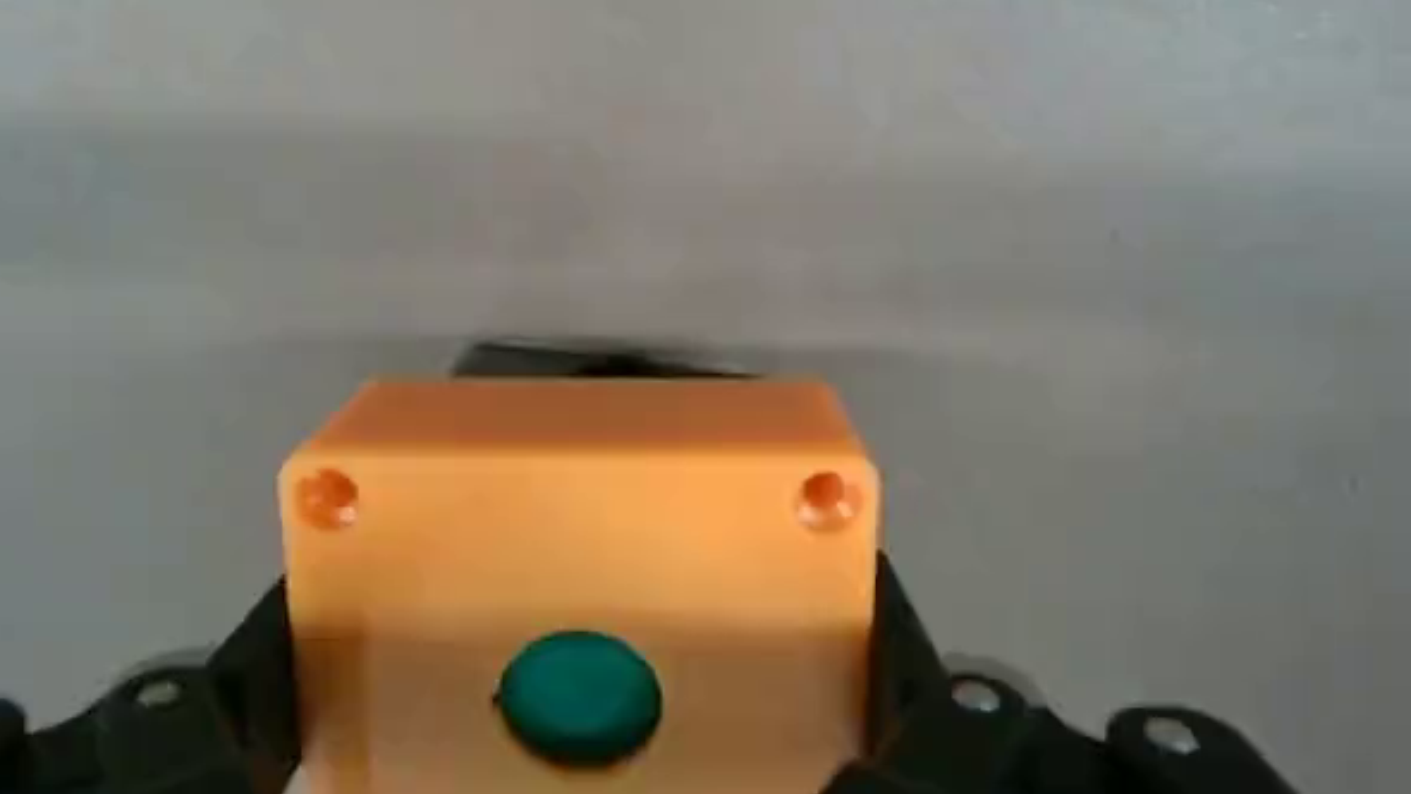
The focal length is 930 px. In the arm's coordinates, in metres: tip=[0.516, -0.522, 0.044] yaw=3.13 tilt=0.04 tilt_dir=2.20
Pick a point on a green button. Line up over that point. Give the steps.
Green button: at (575, 694)
Where the gripper would land: (600, 572)
Gap right in the image ≈ -0.002 m
Gap up in the image ≈ 0.001 m
Image right, in the arm's axes = (cos(yaw), sin(yaw)) = (cos(3.13), sin(3.13)) = (-1.000, 0.012)
Image up, in the arm's axes = (-sin(yaw), cos(yaw)) = (-0.012, -1.000)
Move = gap right × image right + gap up × image up = -0.002 × (-1.000, 0.012) + 0.001 × (-0.012, -1.000) = (0.002, -0.001) m
Target = tip + move = (0.516, -0.522) + (0.002, -0.001) = (0.518, -0.523) m
Length of the move = √(0.002² + (-0.001)²) = 0.002 m
Already lined up (within 0.02 m)? 0.002 < 0.02, so yes
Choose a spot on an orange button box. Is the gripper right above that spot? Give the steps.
Orange button box: at (579, 524)
Where the gripper would land: (600, 572)
Gap right in the image ≈ 0.000 m
Gap up in the image ≈ 0.024 m
Image right, in the arm's axes = (cos(yaw), sin(yaw)) = (cos(3.13), sin(3.13)) = (-1.000, 0.012)
Image up, in the arm's axes = (-sin(yaw), cos(yaw)) = (-0.012, -1.000)
Move = gap right × image right + gap up × image up = 0.000 × (-1.000, 0.012) + 0.024 × (-0.012, -1.000) = (0.000, -0.024) m
Target = tip + move = (0.516, -0.522) + (0.000, -0.024) = (0.516, -0.546) m
Length of the move = √(0.000² + (-0.024)²) = 0.024 m
Lined up (within 0.02 m)? 0.024 ≥ 0.02, so no
